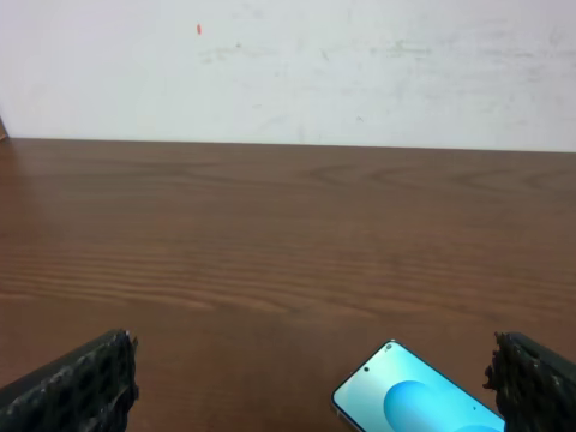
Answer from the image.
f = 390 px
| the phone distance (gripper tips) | 18.4 centimeters. |
